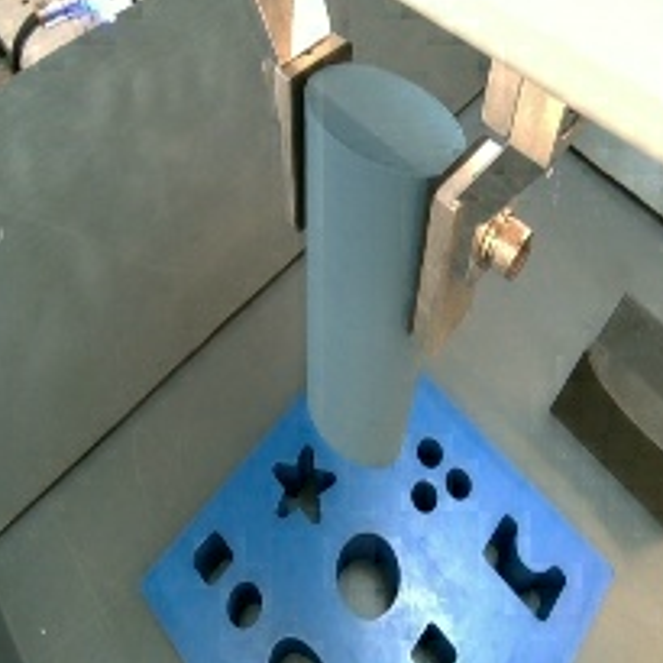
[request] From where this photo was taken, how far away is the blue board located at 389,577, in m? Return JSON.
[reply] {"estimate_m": 0.372}
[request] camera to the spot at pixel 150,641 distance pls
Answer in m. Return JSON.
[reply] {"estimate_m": 0.360}
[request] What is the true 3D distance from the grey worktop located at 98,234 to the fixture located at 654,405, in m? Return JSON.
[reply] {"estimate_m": 0.482}
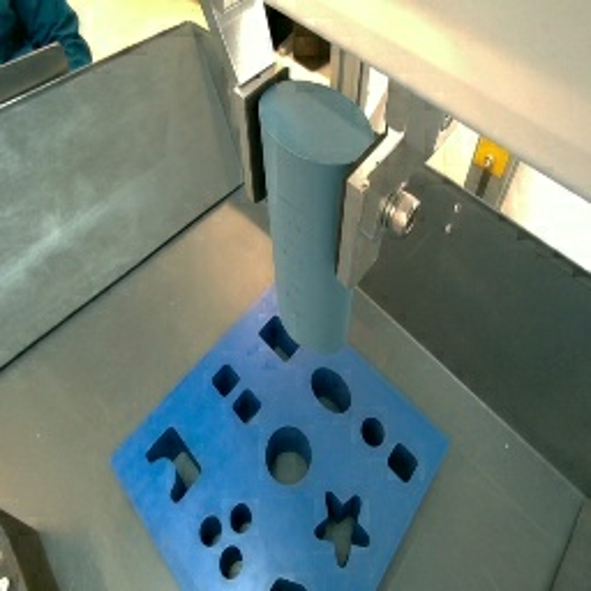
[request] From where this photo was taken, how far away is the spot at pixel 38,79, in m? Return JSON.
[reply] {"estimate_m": 0.487}
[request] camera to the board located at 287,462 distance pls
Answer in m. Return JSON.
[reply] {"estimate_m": 0.380}
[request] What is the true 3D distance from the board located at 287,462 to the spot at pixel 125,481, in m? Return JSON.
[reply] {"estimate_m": 0.157}
